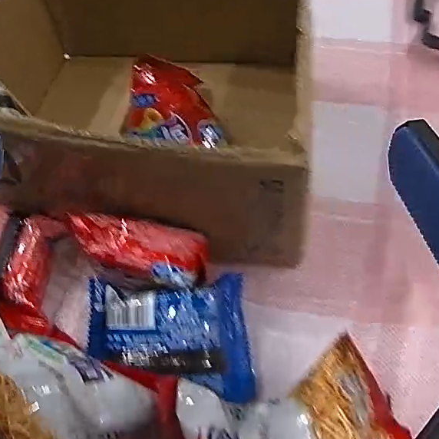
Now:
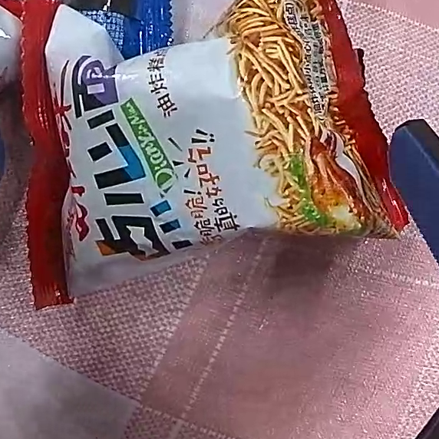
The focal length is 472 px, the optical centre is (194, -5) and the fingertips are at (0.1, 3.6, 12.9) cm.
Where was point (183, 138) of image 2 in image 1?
out of view
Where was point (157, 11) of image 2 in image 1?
[242, 364]
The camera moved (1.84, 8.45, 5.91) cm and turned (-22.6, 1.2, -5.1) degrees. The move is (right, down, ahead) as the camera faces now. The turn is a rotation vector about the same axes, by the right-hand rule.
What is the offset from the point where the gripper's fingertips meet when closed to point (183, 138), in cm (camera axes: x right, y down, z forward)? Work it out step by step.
Same point in image 1: out of view, so can't triangulate
Depth: about 9.1 cm
Right of the camera = (x - centre x) * depth / focal length = (183 - 194) * 9.1 / 472 = -0.2 cm
Down from the camera = (y - centre y) * depth / focal length = (138 - (-5)) * 9.1 / 472 = 2.8 cm
Offset = (right, down, depth) - fingertips = (-0.2, 2.8, 9.1) - (0.1, 3.6, 12.9) = (-0.3, -0.8, -3.8) cm
Would closing now pinch that exact spot? maybe
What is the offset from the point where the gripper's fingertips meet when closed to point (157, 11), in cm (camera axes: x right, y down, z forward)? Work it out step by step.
Same point in image 1: (242, 364)
Lens distortion: too large to triangulate
Depth: about 15.3 cm
Right of the camera = (x - centre x) * depth / focal length = (157 - 194) * 15.3 / 472 = -1.2 cm
Down from the camera = (y - centre y) * depth / focal length = (11 - (-5)) * 15.3 / 472 = 0.5 cm
Offset = (right, down, depth) - fingertips = (-1.2, 0.5, 15.3) - (0.1, 3.6, 12.9) = (-1.3, -3.1, 2.4) cm
Would closing now pinch that exact spot? no
